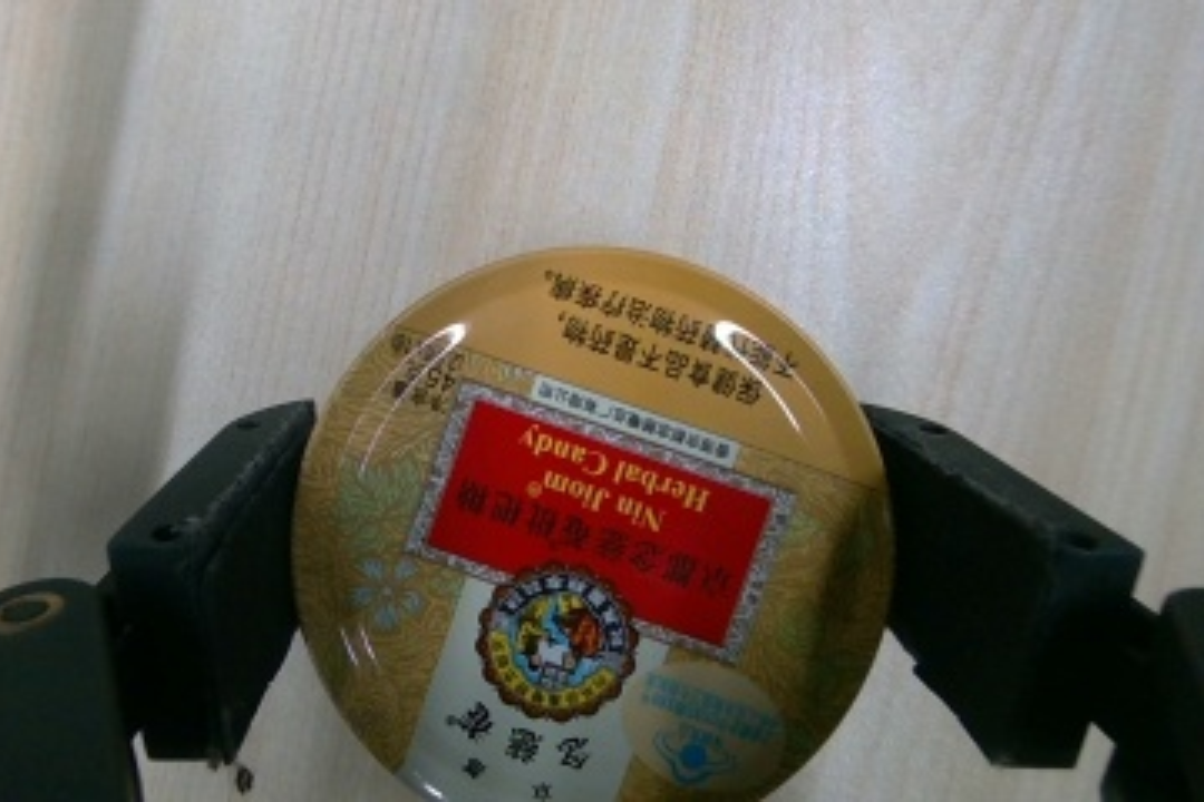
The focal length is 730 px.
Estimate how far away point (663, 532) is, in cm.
7.8
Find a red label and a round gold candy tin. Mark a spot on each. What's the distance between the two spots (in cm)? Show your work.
Red label: pixel (553, 496), depth ≈ 7.8 cm
Round gold candy tin: pixel (596, 543), depth ≈ 7.8 cm
Offset across the image ≈ 0.7 cm
Depth offset = 7.8 - 7.8 = 0.0 cm
Distance = sqrt(offset across the image^2 + depth offset^2) = sqrt(0.7^2 + 0.0^2) = 0.7 cm
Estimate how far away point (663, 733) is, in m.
0.078
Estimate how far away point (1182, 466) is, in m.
0.112
